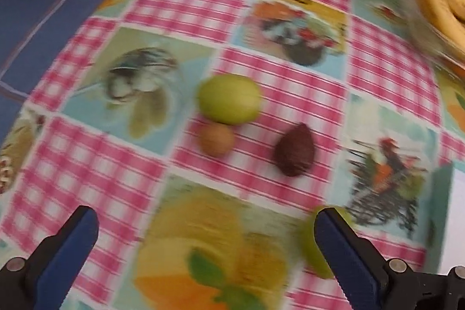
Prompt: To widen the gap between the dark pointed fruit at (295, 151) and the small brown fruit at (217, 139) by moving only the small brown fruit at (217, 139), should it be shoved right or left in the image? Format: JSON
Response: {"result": "left"}

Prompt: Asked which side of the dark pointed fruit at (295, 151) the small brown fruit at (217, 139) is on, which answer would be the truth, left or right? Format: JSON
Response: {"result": "left"}

